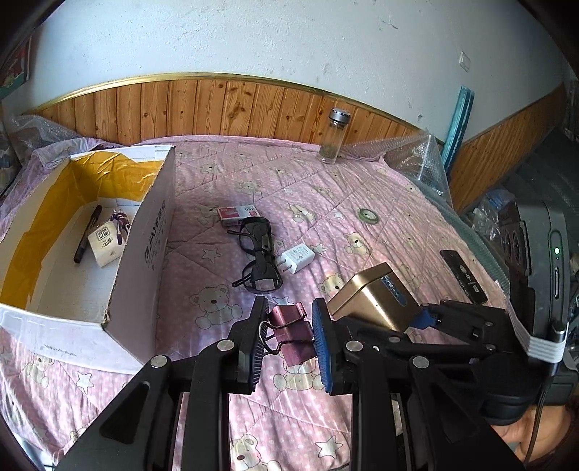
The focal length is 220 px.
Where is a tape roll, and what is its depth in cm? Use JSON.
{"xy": [368, 216], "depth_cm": 50.0}
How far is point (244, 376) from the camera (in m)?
0.07
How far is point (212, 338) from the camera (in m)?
0.23
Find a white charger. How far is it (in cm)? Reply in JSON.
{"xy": [297, 258], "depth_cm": 32.1}
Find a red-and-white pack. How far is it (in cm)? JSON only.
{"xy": [239, 213], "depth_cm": 37.2}
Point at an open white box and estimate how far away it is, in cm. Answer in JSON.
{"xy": [145, 261], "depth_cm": 19.1}
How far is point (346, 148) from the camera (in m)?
0.78
